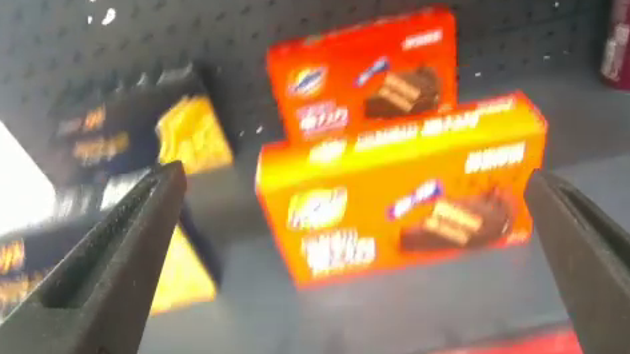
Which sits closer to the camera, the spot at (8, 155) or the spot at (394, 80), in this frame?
the spot at (394, 80)
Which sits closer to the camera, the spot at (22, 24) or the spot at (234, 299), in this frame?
the spot at (234, 299)
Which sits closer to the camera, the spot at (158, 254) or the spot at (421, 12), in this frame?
the spot at (158, 254)
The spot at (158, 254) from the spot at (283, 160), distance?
approx. 17.5 centimetres
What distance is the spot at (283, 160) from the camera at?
approx. 27.7 centimetres
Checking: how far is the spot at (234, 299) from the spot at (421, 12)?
approx. 32.3 centimetres
